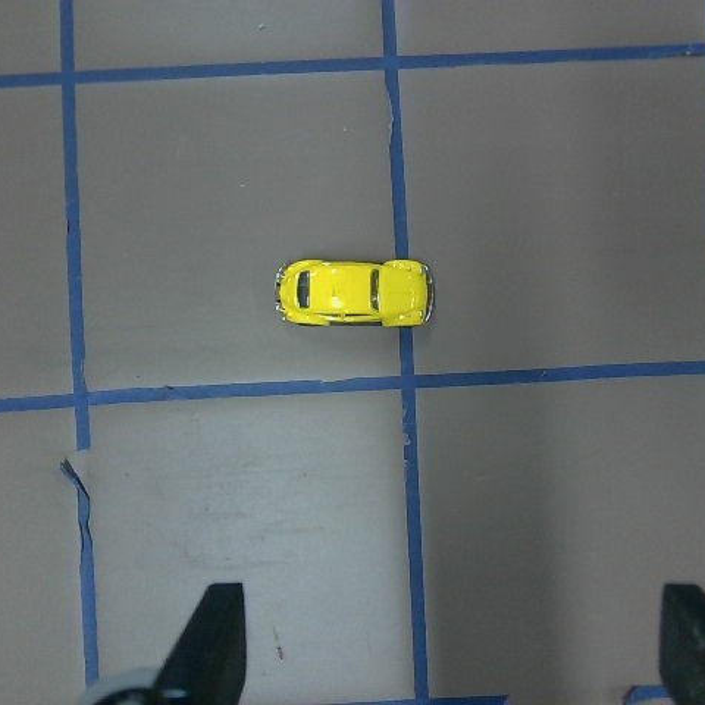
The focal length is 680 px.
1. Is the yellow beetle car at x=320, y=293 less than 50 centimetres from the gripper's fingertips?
Yes
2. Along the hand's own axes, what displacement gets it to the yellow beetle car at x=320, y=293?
6.4 centimetres to the left, 6.7 centimetres up, 32.1 centimetres forward
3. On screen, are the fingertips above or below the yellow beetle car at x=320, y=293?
Below
